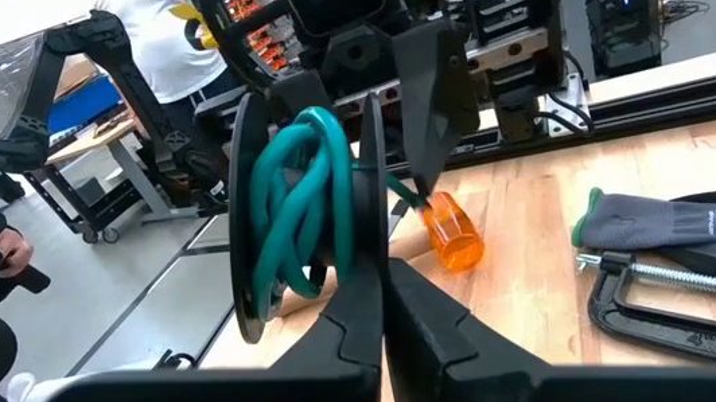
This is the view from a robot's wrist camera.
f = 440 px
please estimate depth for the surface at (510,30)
approximately 21 centimeters
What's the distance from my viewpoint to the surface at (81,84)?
approximately 306 centimeters
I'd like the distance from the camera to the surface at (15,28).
approximately 416 centimeters
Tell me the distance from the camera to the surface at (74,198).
approximately 342 centimeters
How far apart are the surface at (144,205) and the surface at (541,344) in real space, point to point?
approximately 386 centimeters
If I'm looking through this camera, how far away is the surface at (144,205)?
approximately 367 centimeters
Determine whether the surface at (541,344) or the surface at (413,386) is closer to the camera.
the surface at (413,386)
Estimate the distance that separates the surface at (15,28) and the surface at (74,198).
approximately 217 centimeters
